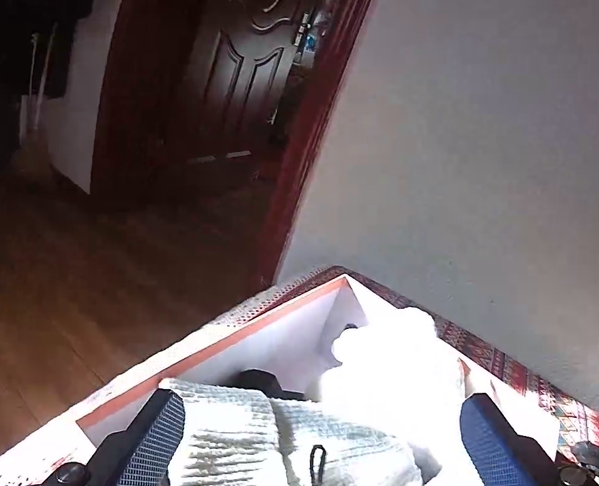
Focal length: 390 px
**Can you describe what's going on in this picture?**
Two dark gripper fingers reach over an open box holding white knitted fabric and a brightly lit, fluffy-looking white item. The box sits on a patterned cloth beside a pale wall. Beyond it is a dim area with a wooden floor and a dark reddish-brown door with carved panels.

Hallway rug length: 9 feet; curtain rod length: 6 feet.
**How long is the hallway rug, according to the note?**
The note gives the hallway rug's length as 9 feet.

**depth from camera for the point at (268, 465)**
around 0.21 m

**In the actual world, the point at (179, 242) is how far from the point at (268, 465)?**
around 1.29 m

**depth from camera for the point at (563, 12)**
around 0.49 m

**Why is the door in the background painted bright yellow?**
The door isn't yellow; it's a dark reddish brown.

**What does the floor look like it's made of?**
It looks like wood, or a wood-look laminate, in brown planks.

